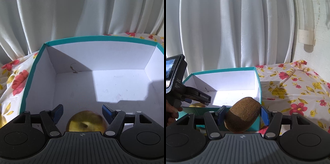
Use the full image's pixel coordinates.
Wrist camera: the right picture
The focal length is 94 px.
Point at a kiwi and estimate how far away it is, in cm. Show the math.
Pixel: (242, 115)
Edges: (231, 106), (253, 123)
Apparent size = √((253 − 231)² + (123 − 106)²) = 28 px
Actual size ≈ 3.7 cm
Distance from the camera = focal length × actual size ÷ apparent size = 94 × 3.7 ÷ 28 = 12.4 cm
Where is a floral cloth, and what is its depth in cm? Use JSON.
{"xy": [298, 96], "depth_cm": 34.8}
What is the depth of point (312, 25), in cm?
33.9
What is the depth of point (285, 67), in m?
0.564
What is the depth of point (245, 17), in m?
0.416
